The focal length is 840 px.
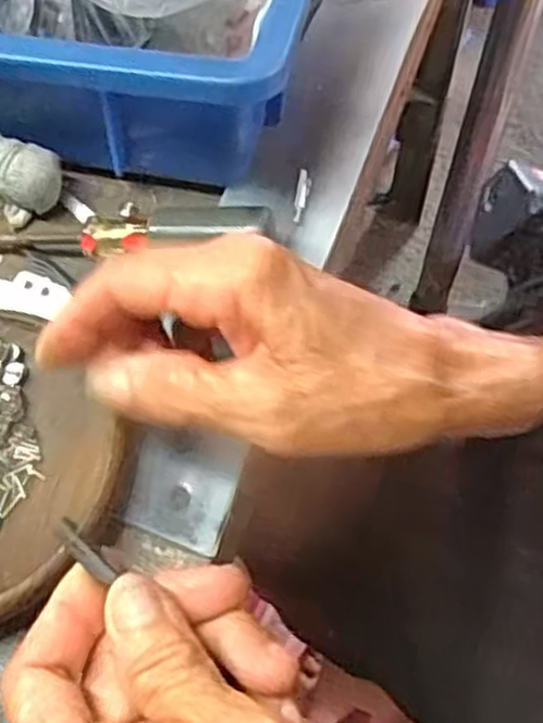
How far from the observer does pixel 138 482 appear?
29.2 cm

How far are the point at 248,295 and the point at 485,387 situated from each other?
0.073 metres

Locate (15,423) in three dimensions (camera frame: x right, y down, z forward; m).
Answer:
(-0.091, 0.021, 0.293)

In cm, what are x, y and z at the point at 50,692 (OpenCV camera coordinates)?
(-5.5, 8.0, 21.5)

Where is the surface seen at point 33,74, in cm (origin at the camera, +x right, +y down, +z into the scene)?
(-9.3, -11.3, 30.7)

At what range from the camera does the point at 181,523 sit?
11.17 inches

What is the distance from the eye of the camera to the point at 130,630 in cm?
22.7

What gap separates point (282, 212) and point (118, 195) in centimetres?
7.6

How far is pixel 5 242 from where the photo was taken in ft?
1.115

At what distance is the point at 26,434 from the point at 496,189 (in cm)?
18.4

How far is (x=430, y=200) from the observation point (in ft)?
4.007

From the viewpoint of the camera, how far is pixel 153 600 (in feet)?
0.754

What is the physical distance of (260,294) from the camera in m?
0.228

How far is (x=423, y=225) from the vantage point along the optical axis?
3.924 ft

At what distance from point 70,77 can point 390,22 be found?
20.2cm

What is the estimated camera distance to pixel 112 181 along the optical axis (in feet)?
1.209
